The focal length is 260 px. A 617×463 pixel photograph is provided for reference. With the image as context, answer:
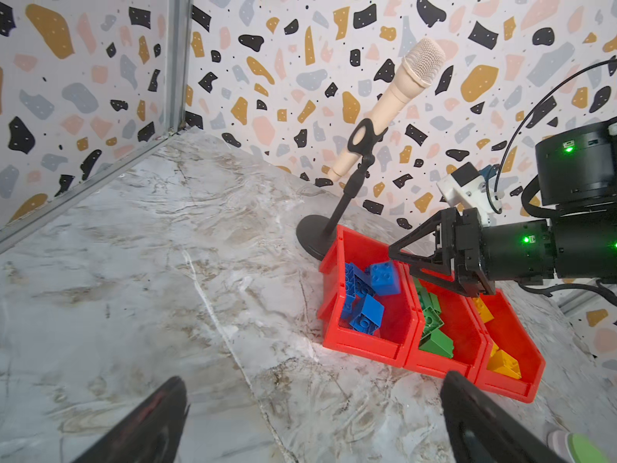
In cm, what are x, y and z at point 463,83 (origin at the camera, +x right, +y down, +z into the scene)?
(31.1, -27.5, 52.8)

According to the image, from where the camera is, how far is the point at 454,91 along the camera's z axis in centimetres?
53.7

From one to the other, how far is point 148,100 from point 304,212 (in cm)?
38.0

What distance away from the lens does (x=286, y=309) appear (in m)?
0.37

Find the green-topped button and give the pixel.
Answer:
[584, 448]

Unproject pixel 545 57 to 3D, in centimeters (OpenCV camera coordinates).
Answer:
(43.7, -30.0, 48.8)

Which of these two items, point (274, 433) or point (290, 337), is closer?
point (274, 433)

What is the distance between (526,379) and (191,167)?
0.69 m

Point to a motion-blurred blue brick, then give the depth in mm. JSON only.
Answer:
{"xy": [384, 277], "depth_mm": 405}

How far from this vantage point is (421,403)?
0.35 metres

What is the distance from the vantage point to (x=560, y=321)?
0.68 m

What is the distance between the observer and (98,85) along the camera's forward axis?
16.60 inches

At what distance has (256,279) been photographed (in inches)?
15.38

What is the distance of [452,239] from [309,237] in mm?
264

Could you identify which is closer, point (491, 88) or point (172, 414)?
point (172, 414)

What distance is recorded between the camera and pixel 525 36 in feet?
1.57

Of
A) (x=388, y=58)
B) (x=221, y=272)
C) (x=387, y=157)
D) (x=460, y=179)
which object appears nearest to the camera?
(x=460, y=179)

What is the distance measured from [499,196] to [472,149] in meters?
0.15

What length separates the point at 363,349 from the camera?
337 millimetres
